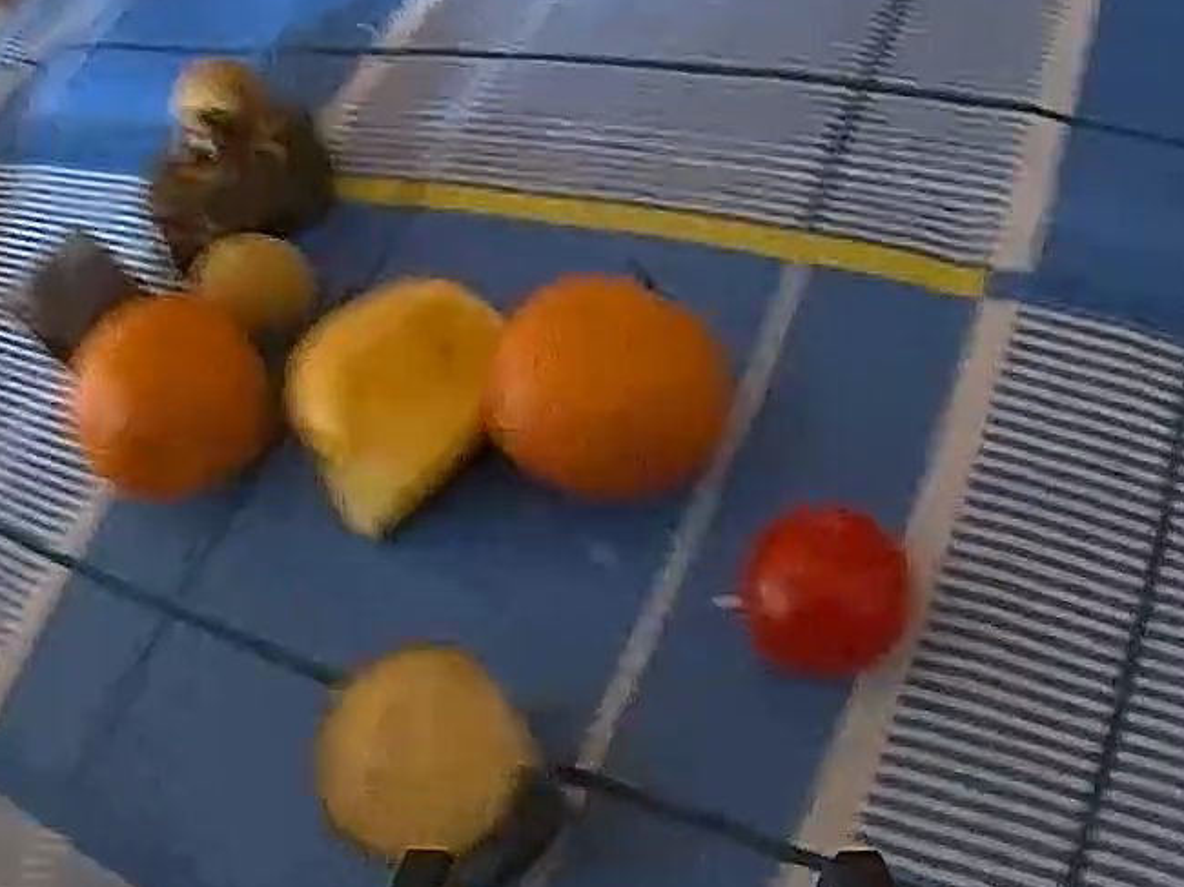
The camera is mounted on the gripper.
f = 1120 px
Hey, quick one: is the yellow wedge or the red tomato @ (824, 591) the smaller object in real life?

the red tomato

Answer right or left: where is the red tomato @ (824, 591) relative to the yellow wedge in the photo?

right

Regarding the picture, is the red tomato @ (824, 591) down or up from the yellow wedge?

down

